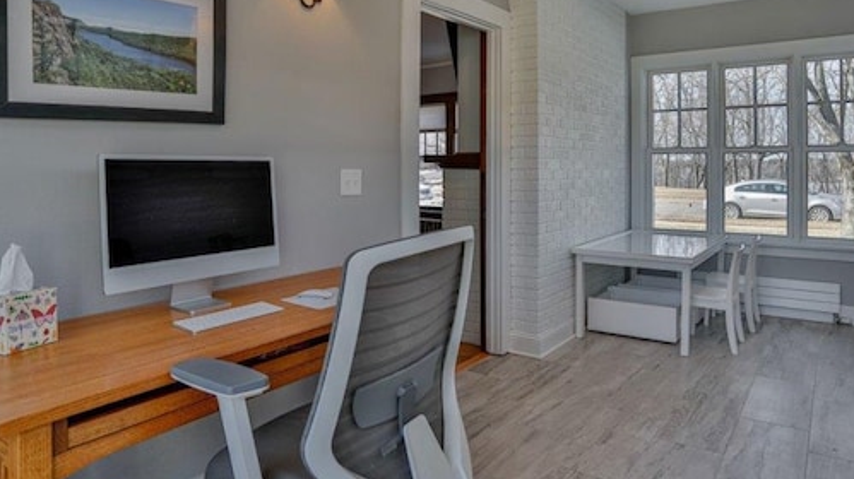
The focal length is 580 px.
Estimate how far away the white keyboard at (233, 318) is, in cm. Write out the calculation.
Edge pixels: (180, 328), (277, 305)
True size ≈ 30.5 cm
Apparent size = √((277 - 180)² + (328 - 305)²) = 100 px
Distance = focal length × true size / apparent size = 580 × 30.5 / 100 = 176.9 cm
